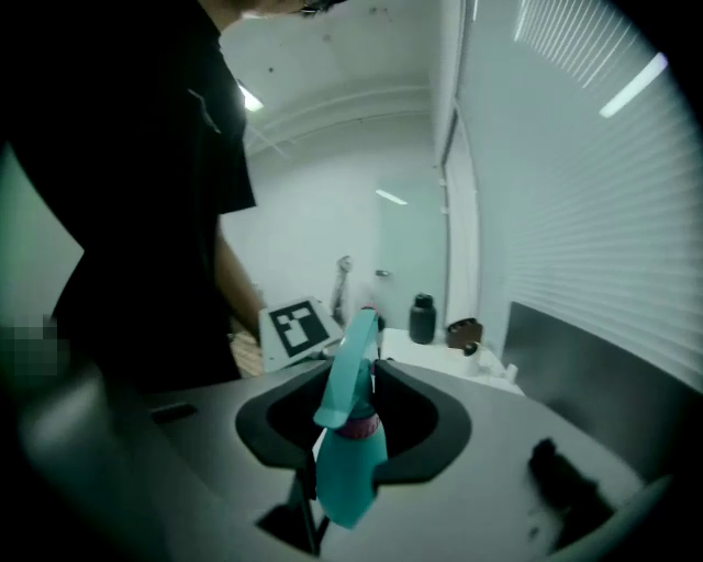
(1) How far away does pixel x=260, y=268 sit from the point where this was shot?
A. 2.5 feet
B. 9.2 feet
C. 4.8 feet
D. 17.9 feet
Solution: B.
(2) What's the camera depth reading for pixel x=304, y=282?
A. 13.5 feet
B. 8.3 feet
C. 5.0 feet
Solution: B.
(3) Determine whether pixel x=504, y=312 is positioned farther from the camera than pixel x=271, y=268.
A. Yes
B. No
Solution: B.
